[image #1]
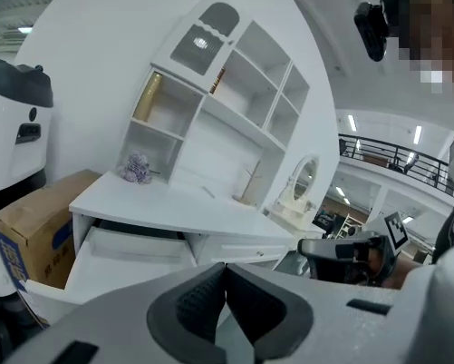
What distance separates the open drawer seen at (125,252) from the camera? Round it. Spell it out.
thirty-six centimetres
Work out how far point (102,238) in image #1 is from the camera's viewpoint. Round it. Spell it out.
thirty-two centimetres
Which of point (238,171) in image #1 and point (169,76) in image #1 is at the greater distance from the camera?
point (238,171) in image #1
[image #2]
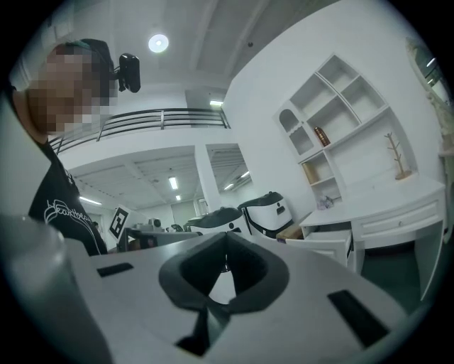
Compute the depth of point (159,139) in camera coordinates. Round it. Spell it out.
one hundred seventy-three centimetres
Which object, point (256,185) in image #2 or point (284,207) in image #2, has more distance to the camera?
point (256,185) in image #2
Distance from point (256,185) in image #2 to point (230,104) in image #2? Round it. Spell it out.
two hundred five centimetres
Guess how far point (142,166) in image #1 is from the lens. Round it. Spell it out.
fifty-four centimetres
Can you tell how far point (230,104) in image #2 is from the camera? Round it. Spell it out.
two hundred thirty-one centimetres
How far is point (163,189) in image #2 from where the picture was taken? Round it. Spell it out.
four hundred two centimetres
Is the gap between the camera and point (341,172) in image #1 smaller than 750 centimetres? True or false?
true
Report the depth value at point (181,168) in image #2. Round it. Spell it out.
three hundred six centimetres
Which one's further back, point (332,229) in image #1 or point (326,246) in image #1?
point (332,229) in image #1
